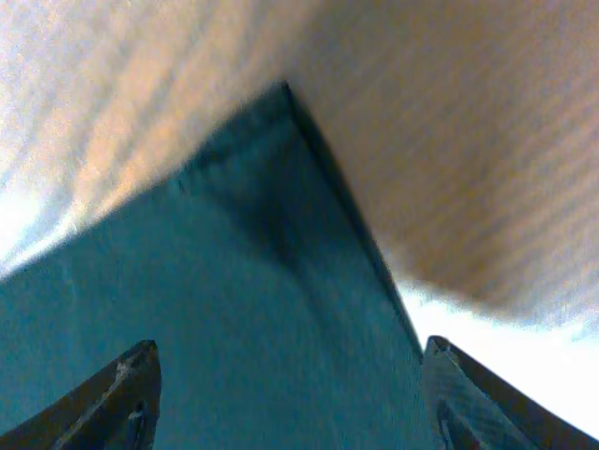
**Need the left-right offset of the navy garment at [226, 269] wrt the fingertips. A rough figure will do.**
left: 1 inch

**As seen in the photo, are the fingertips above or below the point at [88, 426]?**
above

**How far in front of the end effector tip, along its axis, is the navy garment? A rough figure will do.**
~2 inches

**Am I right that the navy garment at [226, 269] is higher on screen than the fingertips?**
yes

